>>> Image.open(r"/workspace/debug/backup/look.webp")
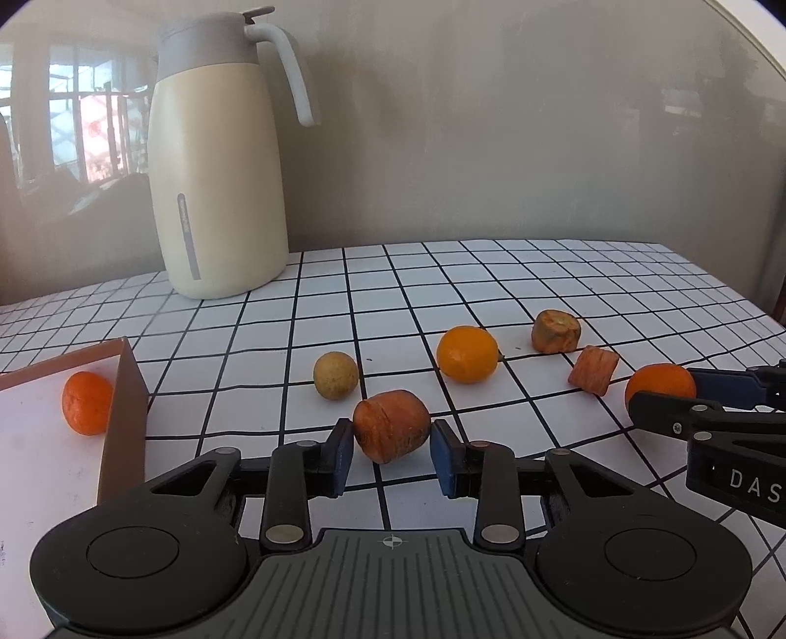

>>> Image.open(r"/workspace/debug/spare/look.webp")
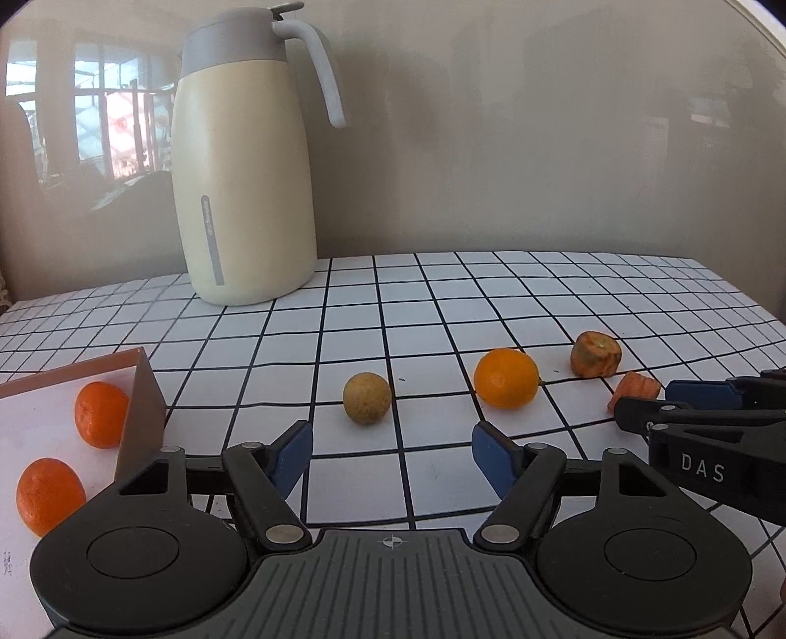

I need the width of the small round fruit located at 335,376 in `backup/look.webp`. 25 millimeters
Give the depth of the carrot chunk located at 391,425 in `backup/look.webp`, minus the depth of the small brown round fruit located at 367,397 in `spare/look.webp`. -42 millimeters
